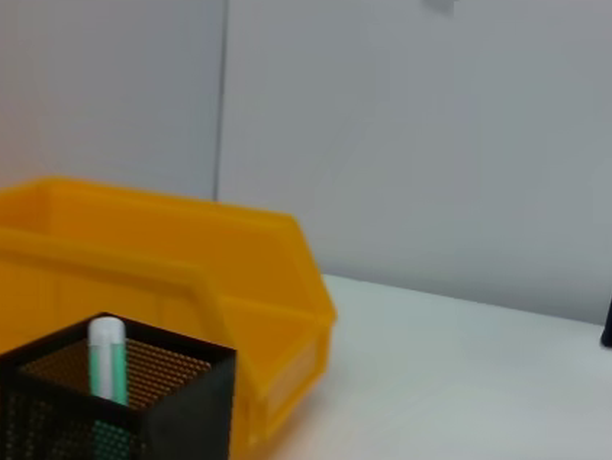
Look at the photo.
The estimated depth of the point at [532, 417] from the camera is 58.7 cm.
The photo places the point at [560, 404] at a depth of 61.2 cm.
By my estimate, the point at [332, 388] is 60.2 cm from the camera.
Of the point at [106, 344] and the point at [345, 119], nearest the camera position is the point at [106, 344].
